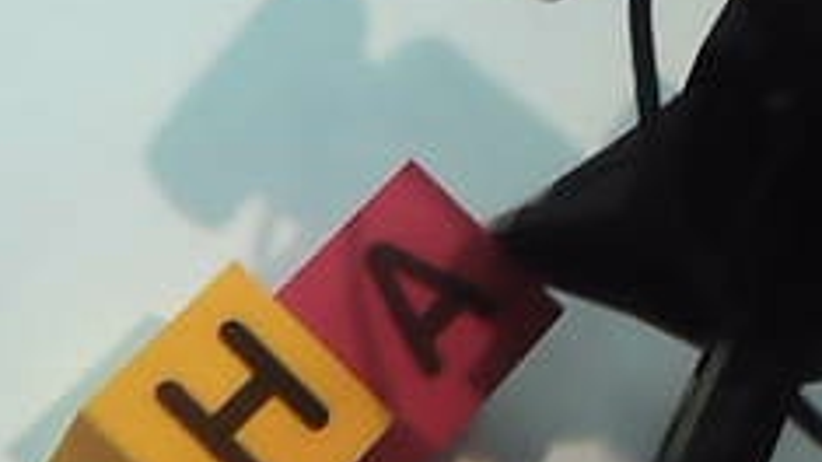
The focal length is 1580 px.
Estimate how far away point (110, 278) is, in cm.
39.0
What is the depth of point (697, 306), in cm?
32.2
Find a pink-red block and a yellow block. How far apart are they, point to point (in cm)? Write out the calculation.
Pink-red block: at (414, 292), depth: about 35.8 cm
Yellow block: at (218, 439), depth: about 32.7 cm
Offset in the image plane: about 5.3 cm
Depth offset = 35.8 - 32.7 = 3.1 cm
Distance = sqrt(offset in the image plane^2 + depth offset^2) = sqrt(5.3^2 + 3.1^2) = 6.1 cm
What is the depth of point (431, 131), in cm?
43.1
